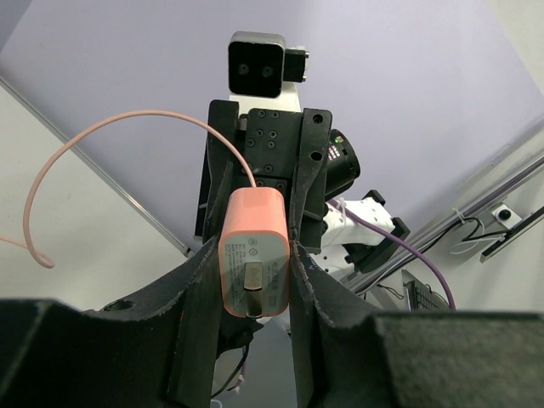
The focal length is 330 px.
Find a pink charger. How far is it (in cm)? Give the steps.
Pixel: (253, 242)
Edge pixels: (218, 252), (289, 252)
Size in pixels = 289 - 218 = 71 px
Physical size ≈ 2.8 cm
Depth = focal length · physical size / size in pixels = 330 · 2.8 / 71 = 13.0 cm
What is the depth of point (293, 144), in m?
0.241
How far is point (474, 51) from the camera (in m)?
0.691
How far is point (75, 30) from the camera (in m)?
0.740
